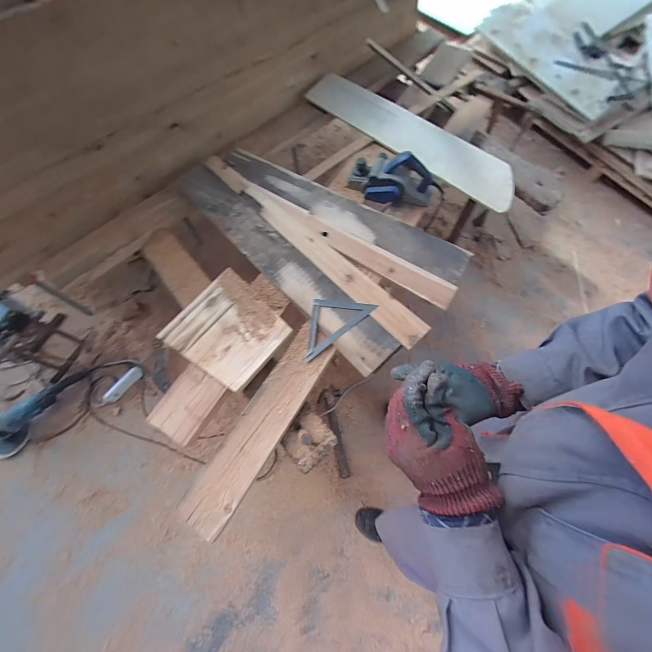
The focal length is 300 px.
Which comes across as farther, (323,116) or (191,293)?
(323,116)

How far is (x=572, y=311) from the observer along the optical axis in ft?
5.213

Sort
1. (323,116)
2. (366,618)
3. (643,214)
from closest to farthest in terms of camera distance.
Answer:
(366,618), (323,116), (643,214)

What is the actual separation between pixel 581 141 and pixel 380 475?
86.97 inches

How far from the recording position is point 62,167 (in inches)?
41.48

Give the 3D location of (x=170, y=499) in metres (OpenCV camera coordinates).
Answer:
(-0.649, 0.721, 1.241)

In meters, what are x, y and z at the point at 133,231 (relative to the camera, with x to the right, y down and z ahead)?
(-0.747, -0.367, 1.159)

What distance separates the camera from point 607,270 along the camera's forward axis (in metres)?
1.689

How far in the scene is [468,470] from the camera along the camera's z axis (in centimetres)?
27.6

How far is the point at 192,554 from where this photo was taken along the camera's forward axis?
3.849 ft

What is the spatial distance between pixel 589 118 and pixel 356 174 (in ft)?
5.673

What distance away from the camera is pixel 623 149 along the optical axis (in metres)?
1.732

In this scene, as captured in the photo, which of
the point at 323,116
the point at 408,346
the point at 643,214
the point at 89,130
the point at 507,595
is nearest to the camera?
the point at 507,595

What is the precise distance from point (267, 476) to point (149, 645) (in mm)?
670

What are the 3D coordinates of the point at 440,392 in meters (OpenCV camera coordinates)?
(0.111, 0.065, 0.289)

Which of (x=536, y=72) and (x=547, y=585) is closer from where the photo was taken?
(x=547, y=585)

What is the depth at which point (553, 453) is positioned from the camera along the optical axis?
10.09 inches

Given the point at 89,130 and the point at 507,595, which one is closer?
the point at 507,595

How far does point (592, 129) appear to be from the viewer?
69.72 inches

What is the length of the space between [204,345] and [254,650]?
1.143m

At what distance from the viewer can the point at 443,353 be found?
4.922 feet

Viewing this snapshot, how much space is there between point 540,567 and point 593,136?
243.4 cm

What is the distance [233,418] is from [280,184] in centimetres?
100.6
